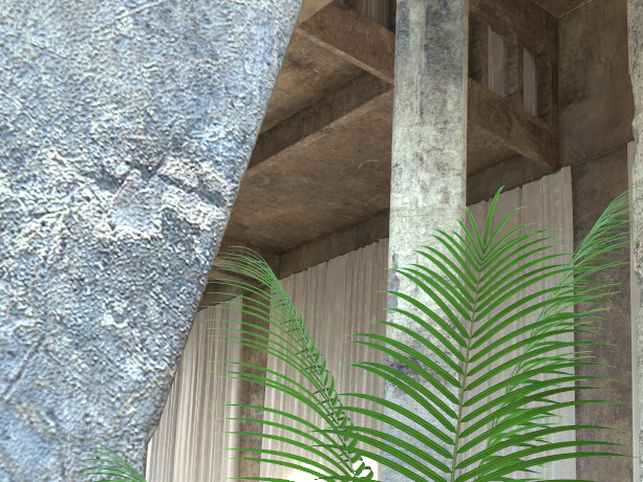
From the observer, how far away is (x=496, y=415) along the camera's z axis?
0.64 meters

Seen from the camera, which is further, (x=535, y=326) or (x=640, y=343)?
(x=640, y=343)

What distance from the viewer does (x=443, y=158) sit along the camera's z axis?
13.9ft

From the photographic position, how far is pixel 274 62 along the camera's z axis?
1709 mm

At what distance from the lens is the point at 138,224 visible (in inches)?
55.9

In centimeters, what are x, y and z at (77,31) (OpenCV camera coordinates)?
(-37, -31, 145)

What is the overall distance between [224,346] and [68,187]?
20.3m

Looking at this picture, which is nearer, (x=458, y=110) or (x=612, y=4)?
(x=458, y=110)

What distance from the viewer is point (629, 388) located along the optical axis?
1342cm

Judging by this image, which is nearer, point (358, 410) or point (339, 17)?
point (358, 410)

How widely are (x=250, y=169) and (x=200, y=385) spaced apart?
24.6ft

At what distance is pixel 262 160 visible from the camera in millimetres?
15854

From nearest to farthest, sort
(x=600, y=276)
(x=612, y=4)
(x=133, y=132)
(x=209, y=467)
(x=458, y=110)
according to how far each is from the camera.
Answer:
(x=133, y=132) < (x=458, y=110) < (x=600, y=276) < (x=612, y=4) < (x=209, y=467)

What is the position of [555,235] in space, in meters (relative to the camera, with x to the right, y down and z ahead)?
(3.70, -0.06, 15.14)

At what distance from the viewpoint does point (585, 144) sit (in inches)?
609

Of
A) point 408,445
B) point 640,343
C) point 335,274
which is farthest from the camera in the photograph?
point 335,274

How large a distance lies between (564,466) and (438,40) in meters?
10.5

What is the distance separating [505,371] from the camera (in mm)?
15002

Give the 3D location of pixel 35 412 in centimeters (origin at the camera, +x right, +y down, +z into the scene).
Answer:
(-39, 23, 122)

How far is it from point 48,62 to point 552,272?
101 centimetres

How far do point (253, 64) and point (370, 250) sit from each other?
16.8 m

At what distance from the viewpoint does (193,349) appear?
887 inches

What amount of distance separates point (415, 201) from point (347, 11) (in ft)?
30.9
